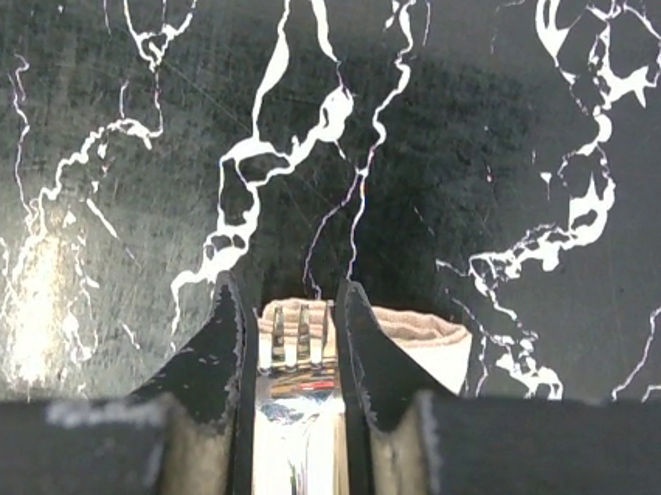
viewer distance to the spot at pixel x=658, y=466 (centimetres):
3.3
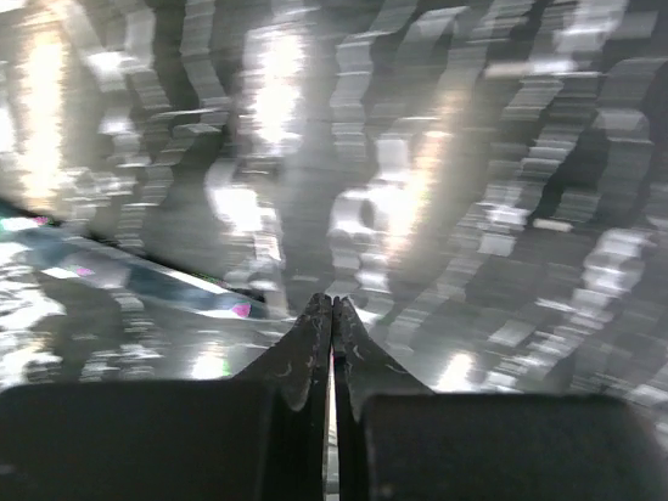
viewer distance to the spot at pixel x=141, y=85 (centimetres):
15.5
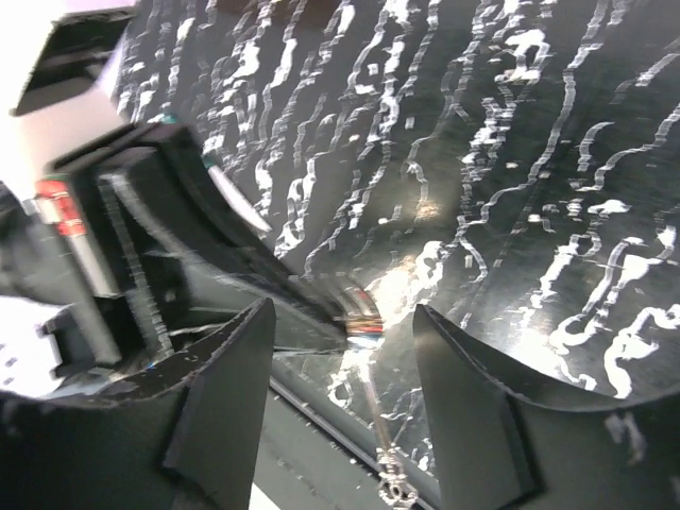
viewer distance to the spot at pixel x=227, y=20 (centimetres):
49.4
